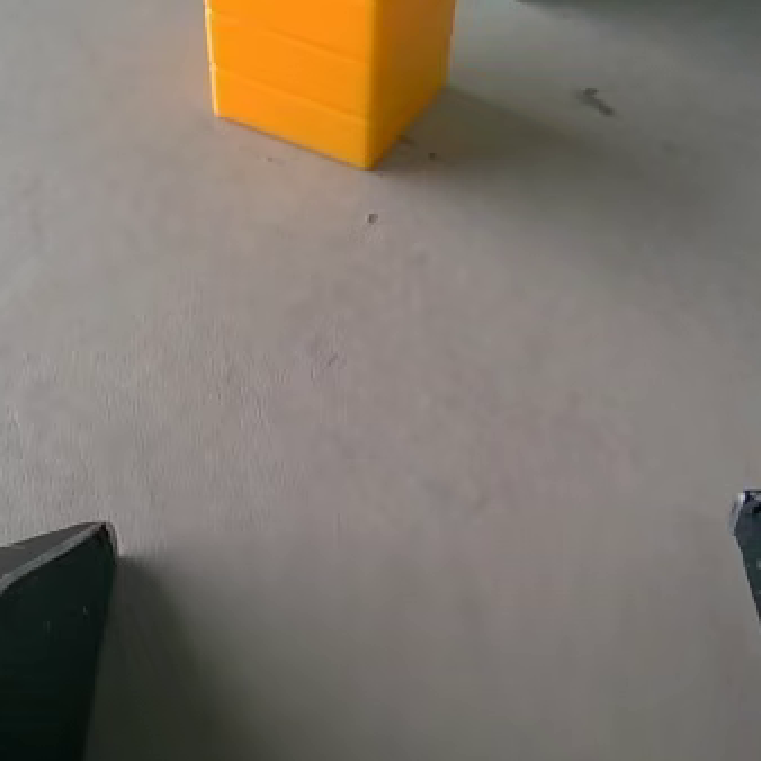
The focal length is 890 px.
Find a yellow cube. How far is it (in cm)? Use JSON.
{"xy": [327, 48], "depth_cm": 13.5}
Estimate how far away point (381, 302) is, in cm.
13.3
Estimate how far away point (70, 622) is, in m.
0.086
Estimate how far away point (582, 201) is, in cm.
14.9
